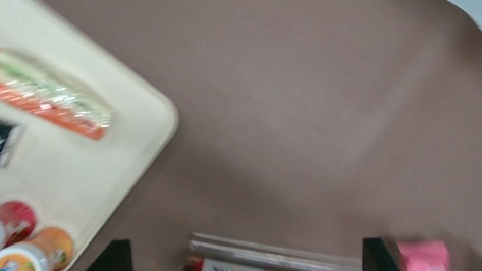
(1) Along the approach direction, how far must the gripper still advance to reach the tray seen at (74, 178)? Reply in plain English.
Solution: To be level with the tray seen at (74, 178), the gripper must still advance 0.321 metres.
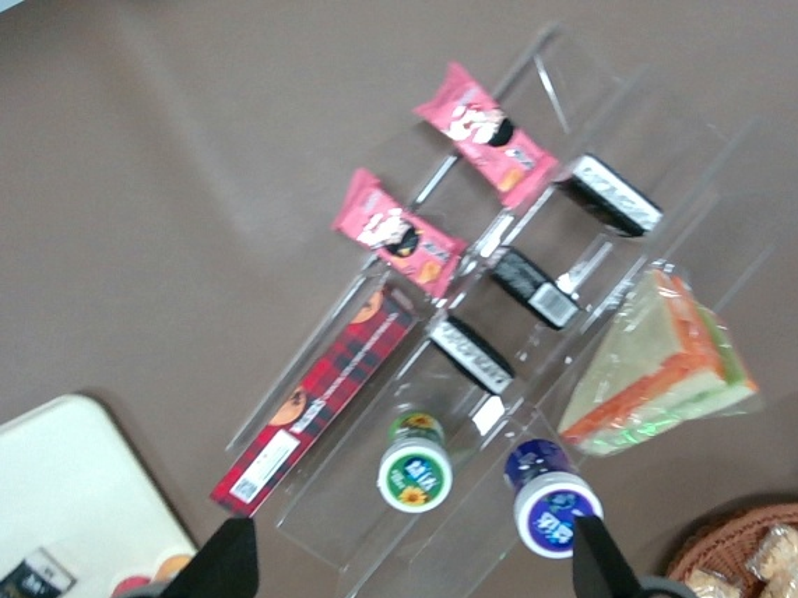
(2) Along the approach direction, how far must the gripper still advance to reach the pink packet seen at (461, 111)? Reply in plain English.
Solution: To be level with the pink packet seen at (461, 111), the gripper must still advance 0.330 metres.
